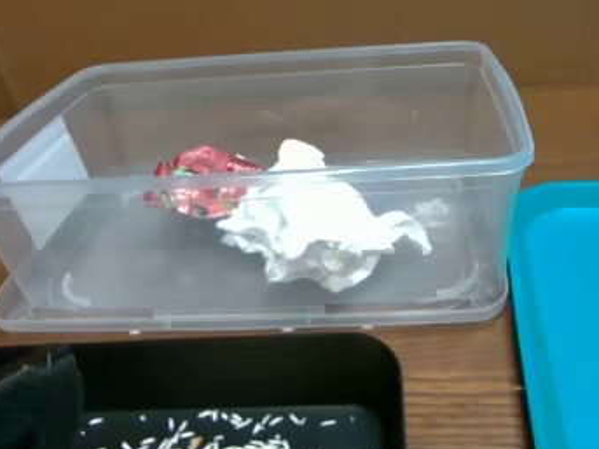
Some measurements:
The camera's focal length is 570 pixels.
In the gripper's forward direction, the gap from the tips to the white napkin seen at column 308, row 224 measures 7.2 inches.
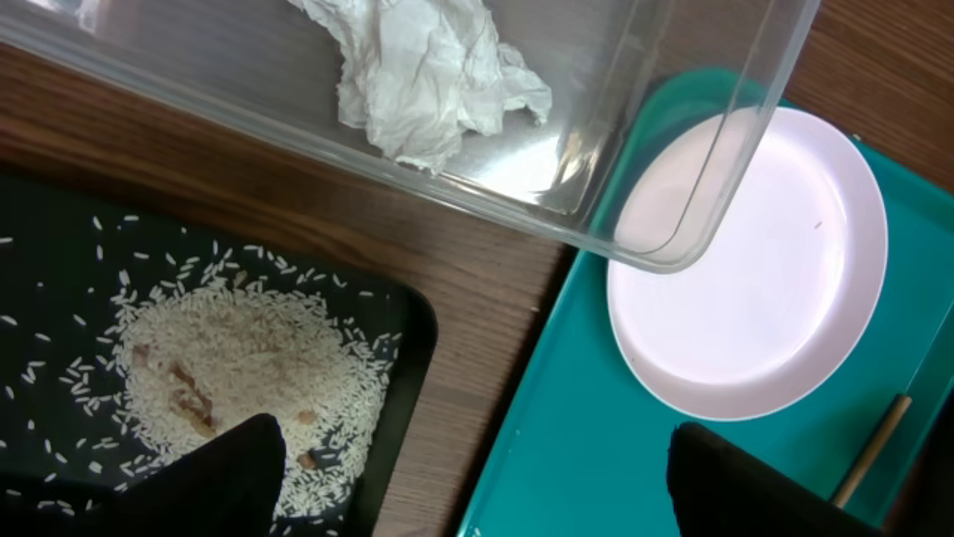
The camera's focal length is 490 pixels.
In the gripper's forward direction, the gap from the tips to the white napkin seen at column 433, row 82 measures 6.1 inches.
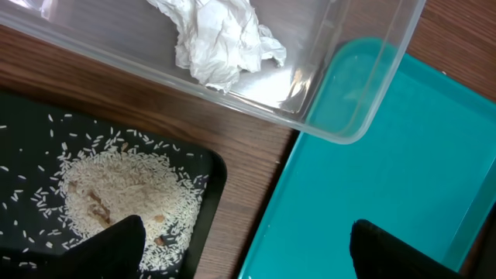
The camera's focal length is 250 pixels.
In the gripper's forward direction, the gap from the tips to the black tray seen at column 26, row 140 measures 5.2 inches.
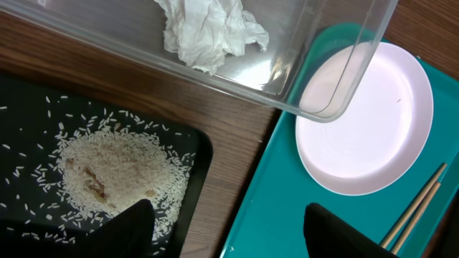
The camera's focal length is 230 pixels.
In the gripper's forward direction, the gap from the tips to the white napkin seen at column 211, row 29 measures 6.1 inches.
